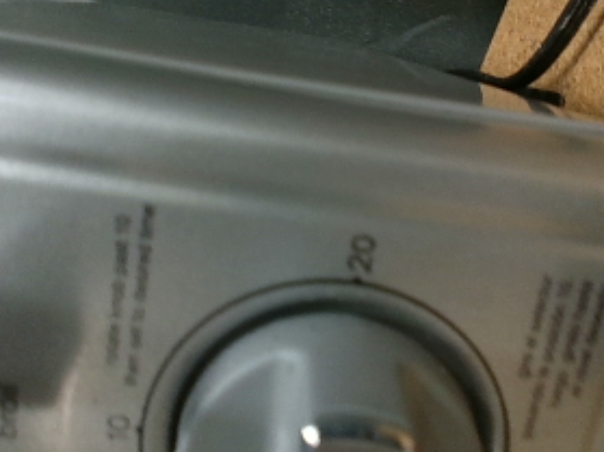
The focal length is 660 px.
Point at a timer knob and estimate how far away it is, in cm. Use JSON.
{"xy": [323, 381], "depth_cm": 6.5}
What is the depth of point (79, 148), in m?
0.069
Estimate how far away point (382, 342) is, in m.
0.072
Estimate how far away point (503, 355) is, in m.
0.076
